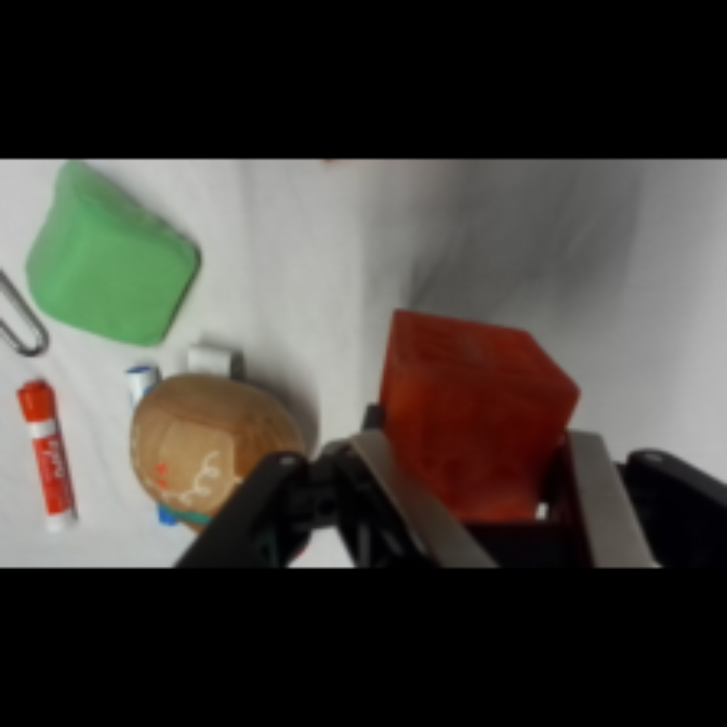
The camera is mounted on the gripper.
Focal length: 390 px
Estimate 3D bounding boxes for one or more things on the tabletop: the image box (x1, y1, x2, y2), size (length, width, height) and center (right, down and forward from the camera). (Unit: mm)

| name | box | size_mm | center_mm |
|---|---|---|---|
| green bean bag | [26, 162, 198, 347] | [85, 79, 45] | [-151, -59, 235] |

